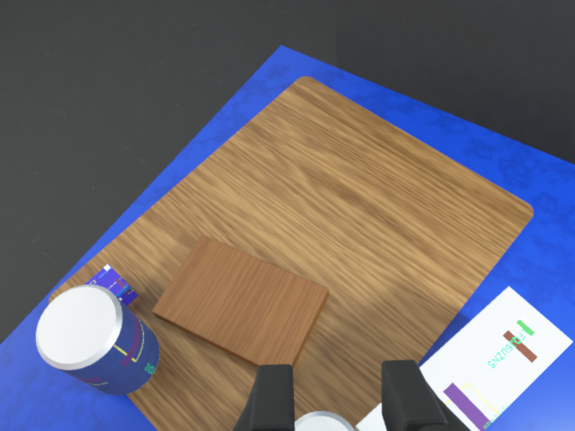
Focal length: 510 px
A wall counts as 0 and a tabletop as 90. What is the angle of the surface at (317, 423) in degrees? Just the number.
90
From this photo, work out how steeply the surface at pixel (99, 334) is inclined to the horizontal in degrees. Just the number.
0
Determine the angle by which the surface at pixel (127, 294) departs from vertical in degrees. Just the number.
0
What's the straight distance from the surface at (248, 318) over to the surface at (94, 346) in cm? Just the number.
15
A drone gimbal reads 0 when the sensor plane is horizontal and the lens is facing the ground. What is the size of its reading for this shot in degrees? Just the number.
31
